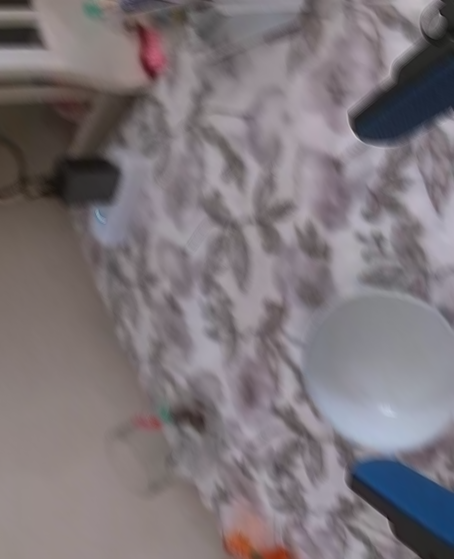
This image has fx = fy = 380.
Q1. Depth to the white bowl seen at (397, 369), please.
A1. 25.2 cm

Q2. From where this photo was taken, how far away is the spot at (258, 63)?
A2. 28.2 cm

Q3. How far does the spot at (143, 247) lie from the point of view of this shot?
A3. 43.0 cm

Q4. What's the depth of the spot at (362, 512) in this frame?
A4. 30.5 cm

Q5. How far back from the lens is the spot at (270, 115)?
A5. 28.8 cm

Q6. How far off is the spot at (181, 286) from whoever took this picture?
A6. 40.1 cm

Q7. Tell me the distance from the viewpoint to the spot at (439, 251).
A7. 22.4 cm

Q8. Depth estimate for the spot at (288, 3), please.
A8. 22.3 cm

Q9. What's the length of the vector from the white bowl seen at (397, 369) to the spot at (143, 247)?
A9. 30.2 cm

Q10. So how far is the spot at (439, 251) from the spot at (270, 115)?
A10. 16.8 cm

